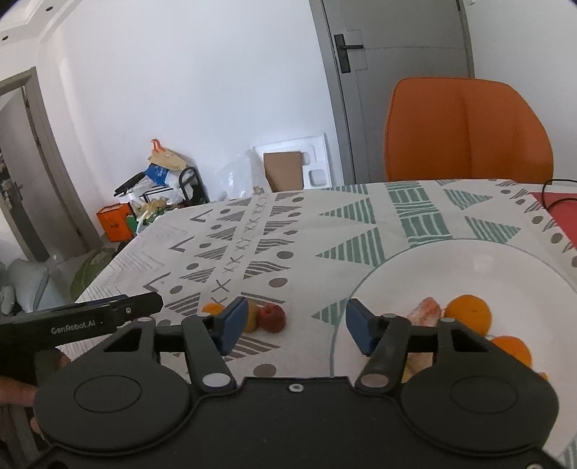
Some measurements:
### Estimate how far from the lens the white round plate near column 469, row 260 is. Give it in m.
Close to 0.198 meters.

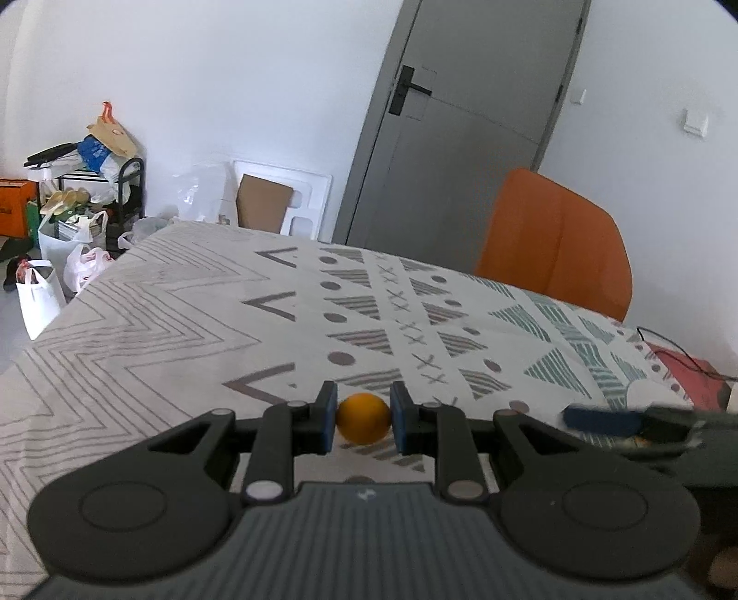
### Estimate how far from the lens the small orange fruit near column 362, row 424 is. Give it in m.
Close to 0.125 meters.

